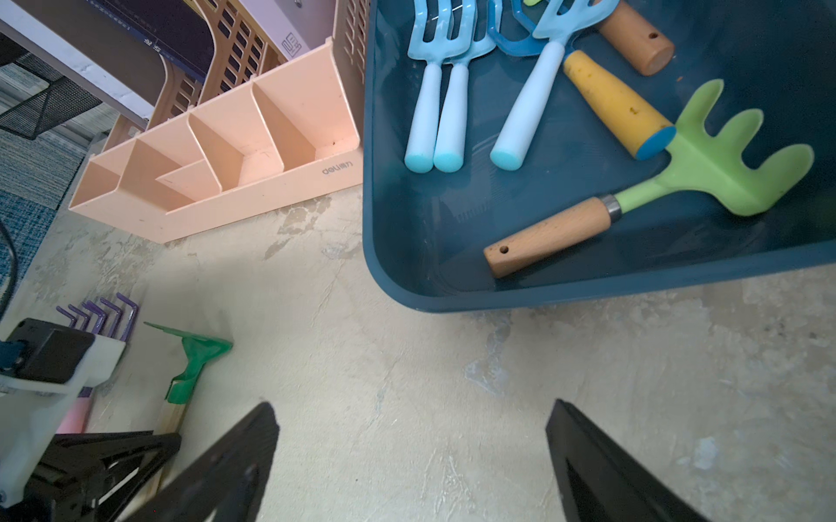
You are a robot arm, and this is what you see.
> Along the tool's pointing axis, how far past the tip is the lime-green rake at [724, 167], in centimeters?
Approx. 12.0 centimeters.
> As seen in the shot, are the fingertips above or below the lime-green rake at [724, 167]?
In the shot, the fingertips are below the lime-green rake at [724, 167].
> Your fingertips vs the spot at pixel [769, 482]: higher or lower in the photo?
In the photo, the fingertips appear higher than the spot at pixel [769, 482].
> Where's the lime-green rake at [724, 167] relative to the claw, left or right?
From what I can see, right.
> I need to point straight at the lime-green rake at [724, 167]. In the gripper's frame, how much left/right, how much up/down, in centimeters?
Move the gripper 18.6 centimeters right and 5.5 centimeters up.
